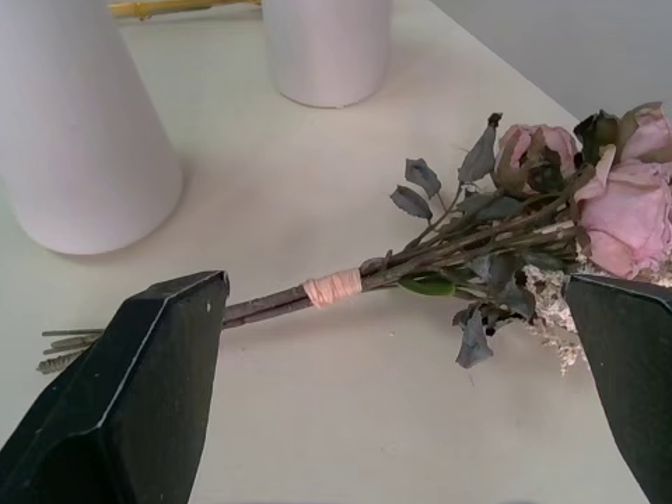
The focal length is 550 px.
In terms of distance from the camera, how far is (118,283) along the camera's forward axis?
25.9cm

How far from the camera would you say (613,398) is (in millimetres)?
88

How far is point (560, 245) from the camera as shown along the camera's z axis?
22.5 cm

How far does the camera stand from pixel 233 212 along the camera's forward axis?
28.8 centimetres

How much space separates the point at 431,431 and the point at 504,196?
4.42 inches

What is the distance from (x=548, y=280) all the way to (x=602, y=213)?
1.47 inches

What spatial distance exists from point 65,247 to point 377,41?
0.660 feet

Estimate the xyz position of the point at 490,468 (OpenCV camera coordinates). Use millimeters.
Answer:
(60, 83, 213)

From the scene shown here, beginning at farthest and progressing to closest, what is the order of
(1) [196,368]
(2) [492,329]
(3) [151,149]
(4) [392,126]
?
(4) [392,126] → (3) [151,149] → (2) [492,329] → (1) [196,368]

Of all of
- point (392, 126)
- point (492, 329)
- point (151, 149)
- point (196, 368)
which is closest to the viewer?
point (196, 368)

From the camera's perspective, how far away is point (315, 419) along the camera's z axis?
0.22 m

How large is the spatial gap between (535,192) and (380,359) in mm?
103

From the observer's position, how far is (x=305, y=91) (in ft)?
1.09

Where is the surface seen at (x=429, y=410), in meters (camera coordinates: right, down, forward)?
(0.038, 0.064, 0.226)

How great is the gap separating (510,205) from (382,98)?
0.434 feet

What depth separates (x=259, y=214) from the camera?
287mm

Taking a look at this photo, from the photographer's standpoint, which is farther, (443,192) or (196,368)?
(443,192)

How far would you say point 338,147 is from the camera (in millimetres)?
320

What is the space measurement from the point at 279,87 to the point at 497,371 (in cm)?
21.5

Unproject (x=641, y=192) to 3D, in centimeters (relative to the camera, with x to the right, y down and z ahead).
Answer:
(11.2, -2.2, 19.8)

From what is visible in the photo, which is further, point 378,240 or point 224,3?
point 224,3

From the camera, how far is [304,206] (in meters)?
0.29

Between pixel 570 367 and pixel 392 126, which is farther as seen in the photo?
pixel 392 126
